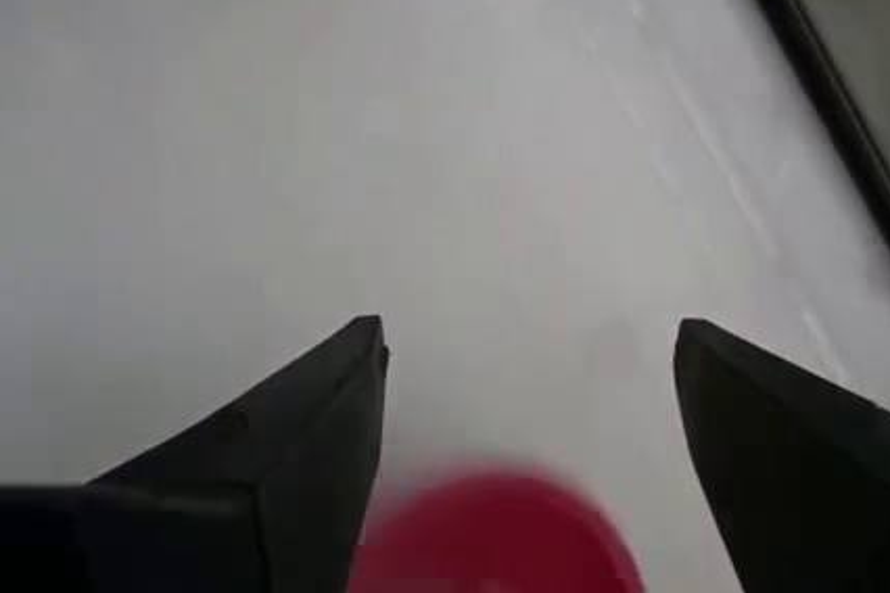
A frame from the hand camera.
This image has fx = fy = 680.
TCP to the magenta-pink bowl at pixel (498, 533) along tool axis = 9 centimetres
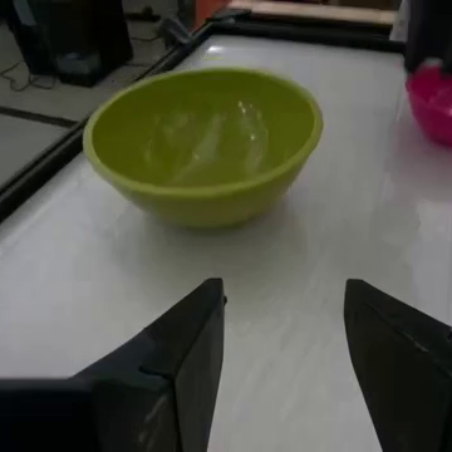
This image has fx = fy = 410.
TCP to the yellow-green bowl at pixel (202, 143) along tool axis = 29 centimetres
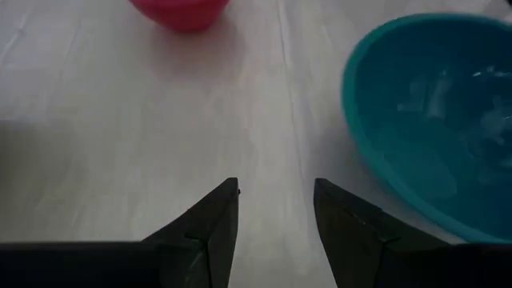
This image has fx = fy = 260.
TCP to the pink bowl at pixel (180, 12) along tool axis = 16 centimetres
